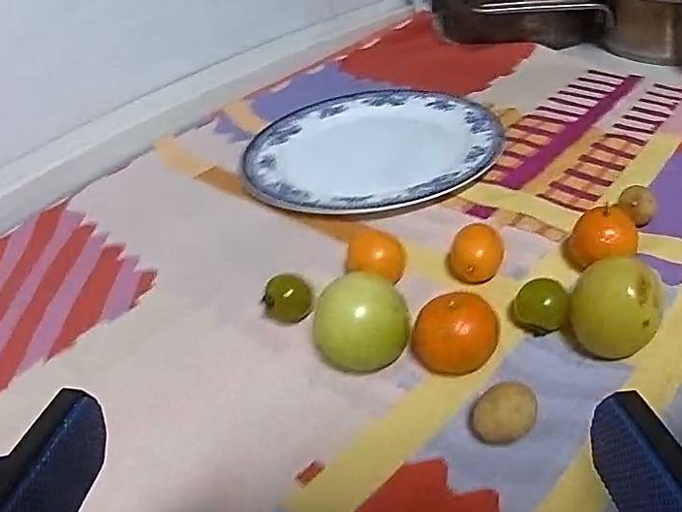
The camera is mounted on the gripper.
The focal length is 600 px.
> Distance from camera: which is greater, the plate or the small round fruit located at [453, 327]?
plate
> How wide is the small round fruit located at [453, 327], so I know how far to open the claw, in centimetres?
4.1
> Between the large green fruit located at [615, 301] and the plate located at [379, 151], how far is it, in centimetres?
27.9
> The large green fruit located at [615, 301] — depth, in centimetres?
25.6
